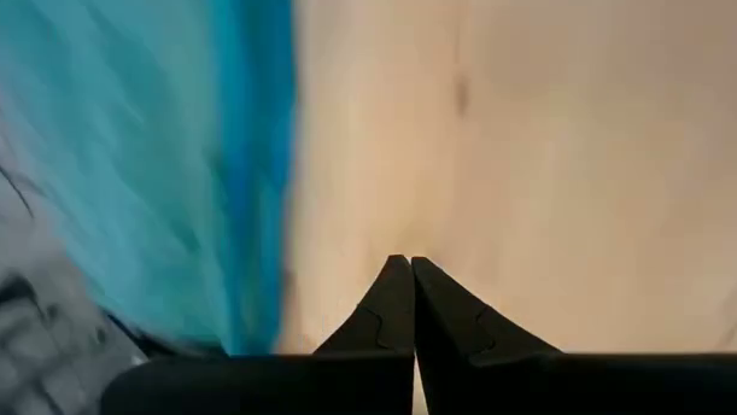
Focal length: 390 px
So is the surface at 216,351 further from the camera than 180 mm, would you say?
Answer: Yep.
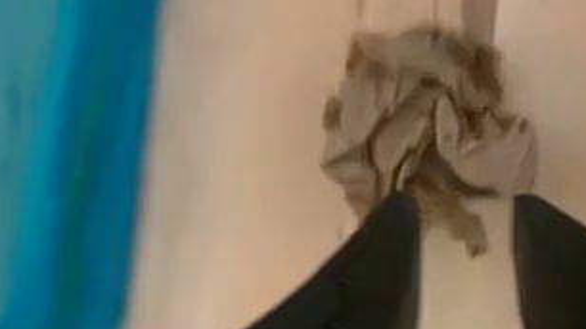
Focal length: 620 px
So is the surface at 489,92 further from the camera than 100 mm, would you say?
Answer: Yep.
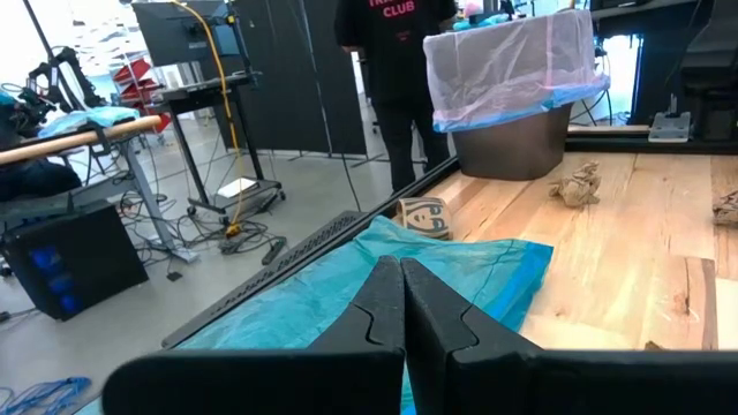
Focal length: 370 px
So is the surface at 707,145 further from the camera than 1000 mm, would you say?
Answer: Nope.
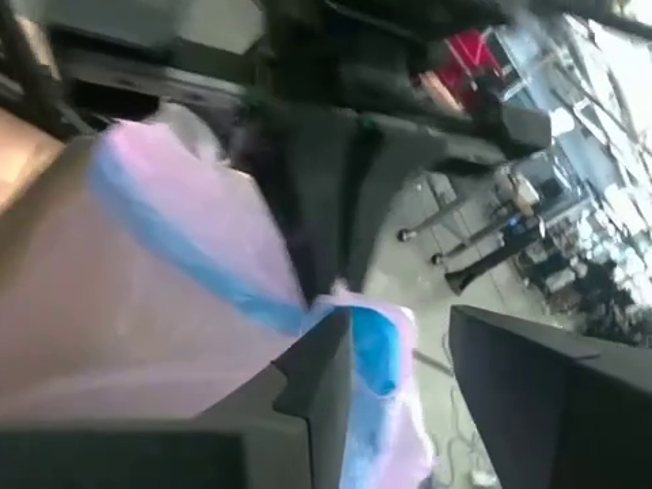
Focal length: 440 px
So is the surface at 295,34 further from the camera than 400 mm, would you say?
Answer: Nope.
